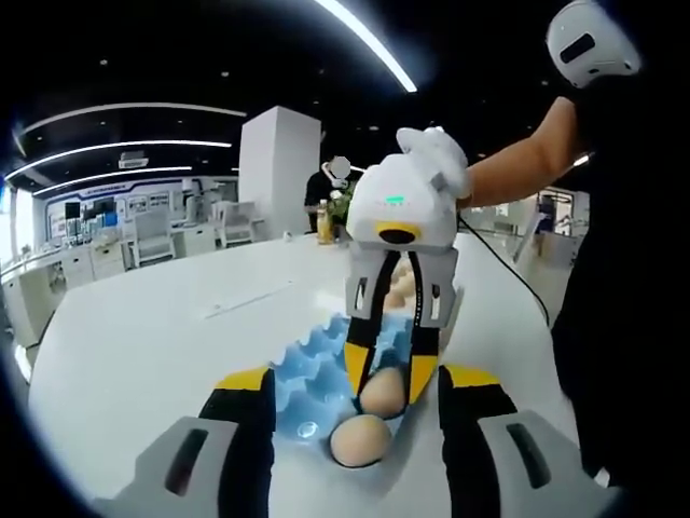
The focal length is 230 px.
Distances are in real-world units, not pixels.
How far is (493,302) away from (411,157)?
17.68 inches

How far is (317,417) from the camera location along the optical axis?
0.16 metres

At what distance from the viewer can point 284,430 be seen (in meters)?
0.14

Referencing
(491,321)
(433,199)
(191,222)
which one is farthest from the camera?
(191,222)

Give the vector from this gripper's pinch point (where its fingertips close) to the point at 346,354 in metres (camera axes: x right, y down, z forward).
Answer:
(-0.003, 0.024, 0.053)

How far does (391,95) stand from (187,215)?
11.811ft

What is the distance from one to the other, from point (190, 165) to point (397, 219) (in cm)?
657.1

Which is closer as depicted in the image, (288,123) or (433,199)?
(433,199)

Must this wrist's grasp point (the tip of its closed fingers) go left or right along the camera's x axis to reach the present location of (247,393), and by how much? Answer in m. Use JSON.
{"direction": "left", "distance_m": 0.040}

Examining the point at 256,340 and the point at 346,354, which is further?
the point at 256,340

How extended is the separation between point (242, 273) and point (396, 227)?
59.6 centimetres

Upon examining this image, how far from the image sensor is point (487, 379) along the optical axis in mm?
76

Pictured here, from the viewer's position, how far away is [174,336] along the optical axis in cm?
27.4

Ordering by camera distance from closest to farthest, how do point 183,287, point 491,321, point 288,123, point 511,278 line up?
1. point 491,321
2. point 183,287
3. point 511,278
4. point 288,123

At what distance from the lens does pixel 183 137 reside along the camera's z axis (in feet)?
10.34

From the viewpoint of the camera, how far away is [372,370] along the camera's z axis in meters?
0.21

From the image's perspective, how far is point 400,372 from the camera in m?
0.18

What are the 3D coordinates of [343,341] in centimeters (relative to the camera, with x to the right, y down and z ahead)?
(-1.1, 9.2, 25.8)

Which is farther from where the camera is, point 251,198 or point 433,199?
point 251,198

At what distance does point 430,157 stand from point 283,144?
3435 mm

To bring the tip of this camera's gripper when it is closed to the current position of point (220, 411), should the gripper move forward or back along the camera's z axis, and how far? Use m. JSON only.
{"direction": "back", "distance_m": 0.065}

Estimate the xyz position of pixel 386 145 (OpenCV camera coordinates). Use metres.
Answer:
(0.685, -2.398, 4.188)

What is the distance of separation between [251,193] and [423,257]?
3662 mm

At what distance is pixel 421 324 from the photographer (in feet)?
0.54

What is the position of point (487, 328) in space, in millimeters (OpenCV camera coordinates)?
(235, 114, 336)

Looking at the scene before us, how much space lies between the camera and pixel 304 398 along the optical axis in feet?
0.56

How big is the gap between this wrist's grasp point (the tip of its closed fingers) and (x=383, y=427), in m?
0.07
